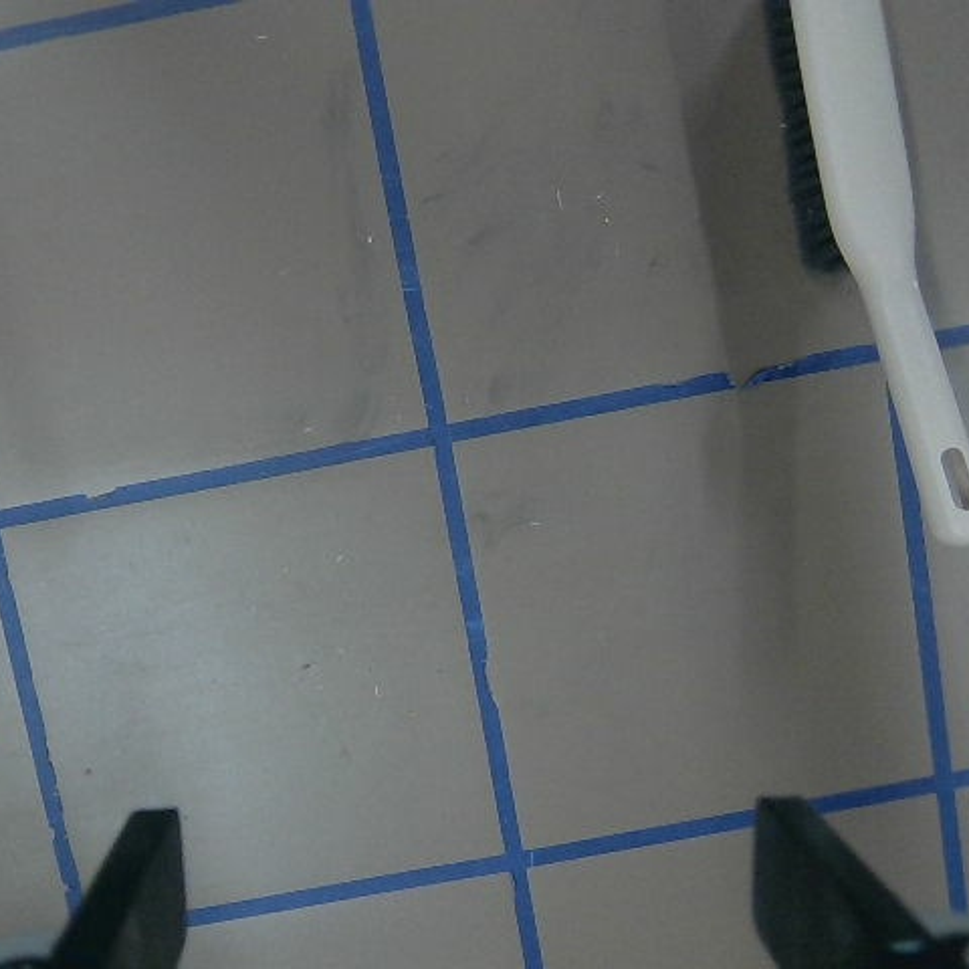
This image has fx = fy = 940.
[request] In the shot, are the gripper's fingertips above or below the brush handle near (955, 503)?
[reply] In the shot, the gripper's fingertips are below the brush handle near (955, 503).
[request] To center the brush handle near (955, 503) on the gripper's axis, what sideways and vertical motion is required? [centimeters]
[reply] The alignment correction needed for the brush handle near (955, 503) in the end effector's frame is 23.1 cm to the right and 2.5 cm up.
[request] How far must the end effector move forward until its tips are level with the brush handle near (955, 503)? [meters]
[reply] I'd say 0.252 m.
